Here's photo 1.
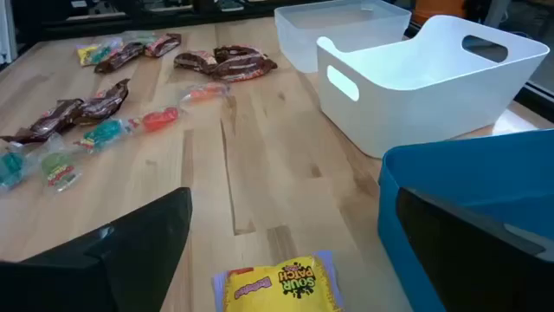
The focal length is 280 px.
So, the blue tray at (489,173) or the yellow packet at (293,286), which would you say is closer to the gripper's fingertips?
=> The yellow packet
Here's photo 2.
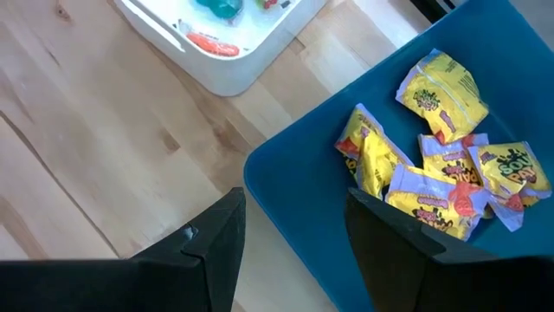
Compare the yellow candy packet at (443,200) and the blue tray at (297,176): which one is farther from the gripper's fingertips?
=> The yellow candy packet
